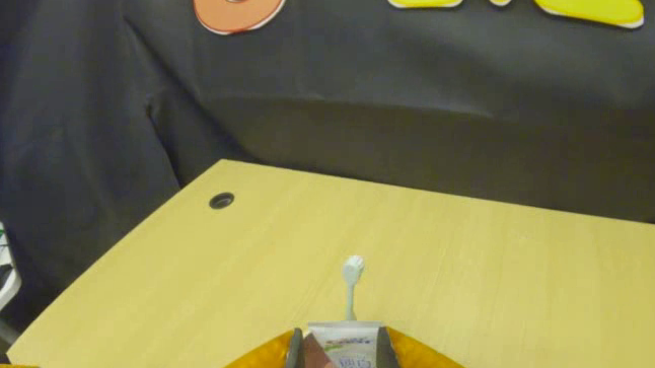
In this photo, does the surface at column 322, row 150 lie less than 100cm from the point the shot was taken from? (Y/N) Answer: Y.
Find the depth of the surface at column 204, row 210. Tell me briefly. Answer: 61.5cm, roughly.
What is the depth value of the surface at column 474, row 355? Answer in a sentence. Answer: I'd estimate 28.2cm.
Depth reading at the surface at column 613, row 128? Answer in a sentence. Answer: The camera is 31.9cm from the surface at column 613, row 128.
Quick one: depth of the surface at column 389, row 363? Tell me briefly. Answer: Somewhere near 10.5cm.
